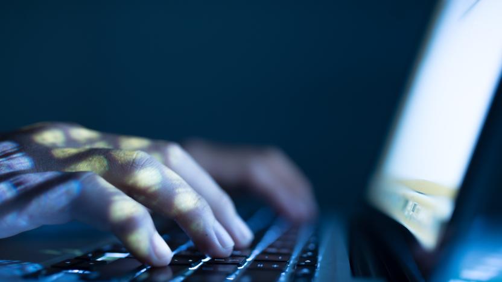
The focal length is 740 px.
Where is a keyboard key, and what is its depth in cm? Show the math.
Location: (216, 269)
Edge pixels: (195, 270), (236, 267)
Apparent size = sqrt((236 - 195)**2 + (270 - 267)**2) = 41 px
Physical size ~ 1.6 cm
Depth = focal length * physical size / apparent size = 740 * 1.6 / 41 = 28.9 cm
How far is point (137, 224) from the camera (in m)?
0.28
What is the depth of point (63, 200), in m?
0.29
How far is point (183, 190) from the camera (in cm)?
31.0
